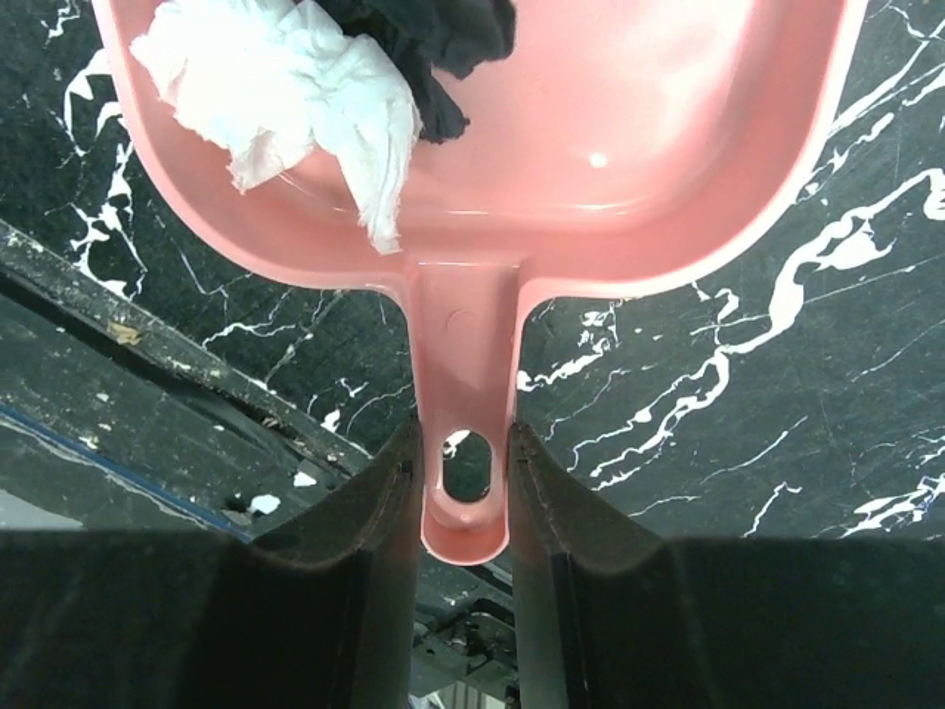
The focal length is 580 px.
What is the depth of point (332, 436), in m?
0.266
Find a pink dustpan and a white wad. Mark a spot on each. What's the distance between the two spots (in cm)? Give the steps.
Pink dustpan: at (665, 120), depth ≈ 13.5 cm
White wad: at (282, 76), depth ≈ 11.5 cm
Offset across the image ≈ 8.3 cm
Depth offset = 13.5 - 11.5 = 2.0 cm
Distance = √(offset across the image² + depth offset²) = √(8.3² + 2.0²) = 8.5 cm
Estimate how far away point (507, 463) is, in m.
0.147
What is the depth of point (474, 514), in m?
0.157
